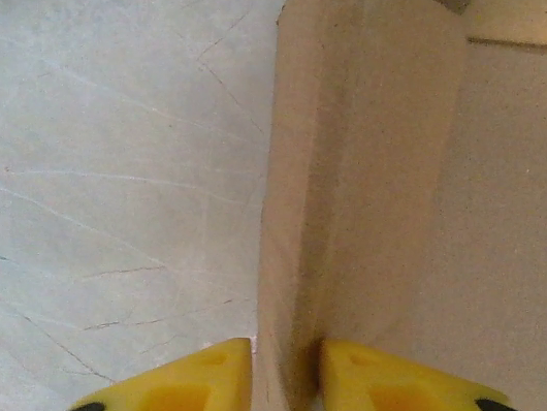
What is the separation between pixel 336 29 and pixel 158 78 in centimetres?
5.5

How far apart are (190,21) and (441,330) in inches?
4.98

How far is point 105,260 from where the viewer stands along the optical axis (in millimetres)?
123

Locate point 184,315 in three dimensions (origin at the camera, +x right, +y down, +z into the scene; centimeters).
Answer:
(-2.8, 3.5, 13.0)

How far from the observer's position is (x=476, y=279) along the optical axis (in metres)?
0.13

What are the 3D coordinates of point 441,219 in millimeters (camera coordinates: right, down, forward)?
(53, 4, 127)

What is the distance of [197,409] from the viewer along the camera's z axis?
0.07m

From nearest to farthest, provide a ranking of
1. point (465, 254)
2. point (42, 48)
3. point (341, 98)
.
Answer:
point (341, 98)
point (42, 48)
point (465, 254)

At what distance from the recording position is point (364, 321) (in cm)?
12.7

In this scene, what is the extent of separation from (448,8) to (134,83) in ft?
0.30

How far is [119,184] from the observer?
0.12 meters

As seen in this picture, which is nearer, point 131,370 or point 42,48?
point 42,48

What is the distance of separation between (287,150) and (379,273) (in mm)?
51

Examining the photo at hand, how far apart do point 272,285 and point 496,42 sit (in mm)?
96

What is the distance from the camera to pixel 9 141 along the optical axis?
0.370 feet

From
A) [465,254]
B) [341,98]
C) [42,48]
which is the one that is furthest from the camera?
[465,254]

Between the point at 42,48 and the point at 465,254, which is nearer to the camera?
the point at 42,48

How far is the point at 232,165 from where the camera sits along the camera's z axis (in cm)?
12.1

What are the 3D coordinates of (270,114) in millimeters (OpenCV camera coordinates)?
(-1, -27, 119)

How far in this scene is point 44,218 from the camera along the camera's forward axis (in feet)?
0.39

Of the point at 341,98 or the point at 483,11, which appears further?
the point at 483,11

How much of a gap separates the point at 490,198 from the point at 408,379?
0.08 metres

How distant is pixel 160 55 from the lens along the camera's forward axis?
0.11 m
